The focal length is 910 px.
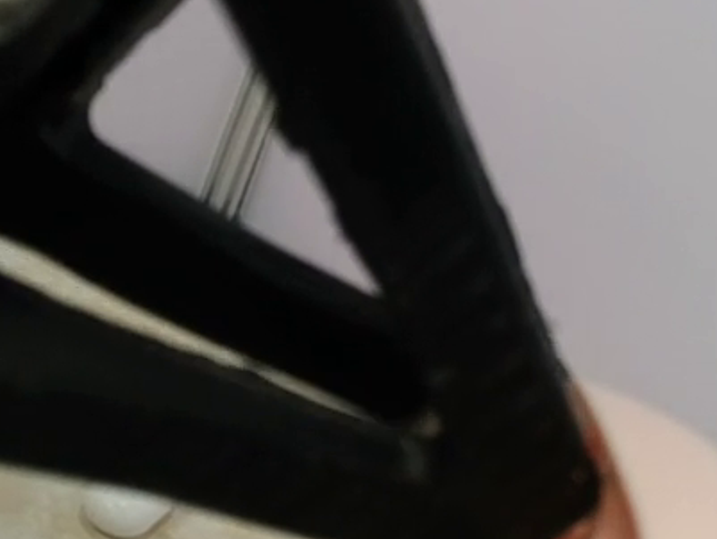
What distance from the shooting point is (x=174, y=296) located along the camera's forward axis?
9.9 centimetres

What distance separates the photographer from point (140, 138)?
87.7 cm

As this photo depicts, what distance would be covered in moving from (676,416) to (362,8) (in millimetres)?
635

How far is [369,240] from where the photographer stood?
6.2cm

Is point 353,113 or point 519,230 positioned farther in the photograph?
point 519,230

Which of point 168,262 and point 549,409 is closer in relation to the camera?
point 549,409

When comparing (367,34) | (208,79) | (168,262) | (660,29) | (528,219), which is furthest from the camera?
(208,79)

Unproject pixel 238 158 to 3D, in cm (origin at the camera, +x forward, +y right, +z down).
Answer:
(94.4, -12.5, -11.5)

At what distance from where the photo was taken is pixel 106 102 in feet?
2.723

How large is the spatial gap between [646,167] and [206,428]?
63.0 centimetres

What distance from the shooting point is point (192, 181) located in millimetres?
948

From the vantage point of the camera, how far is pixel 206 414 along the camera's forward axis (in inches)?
2.74

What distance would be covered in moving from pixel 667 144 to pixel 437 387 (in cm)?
61.8

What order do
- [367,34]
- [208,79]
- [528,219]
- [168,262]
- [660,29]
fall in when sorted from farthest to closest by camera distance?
1. [208,79]
2. [528,219]
3. [660,29]
4. [168,262]
5. [367,34]

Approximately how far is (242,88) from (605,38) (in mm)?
398

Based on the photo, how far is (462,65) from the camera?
0.769 m

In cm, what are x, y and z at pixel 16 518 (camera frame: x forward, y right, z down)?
(45.6, -17.8, 13.0)

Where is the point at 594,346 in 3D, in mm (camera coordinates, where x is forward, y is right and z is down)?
(680, 179, 59)

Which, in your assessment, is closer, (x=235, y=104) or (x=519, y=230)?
(x=519, y=230)

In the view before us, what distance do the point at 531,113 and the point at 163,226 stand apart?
2.152 feet

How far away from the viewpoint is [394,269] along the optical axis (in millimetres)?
64

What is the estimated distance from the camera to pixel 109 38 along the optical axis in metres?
0.089

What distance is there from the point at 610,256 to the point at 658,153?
8.6 cm
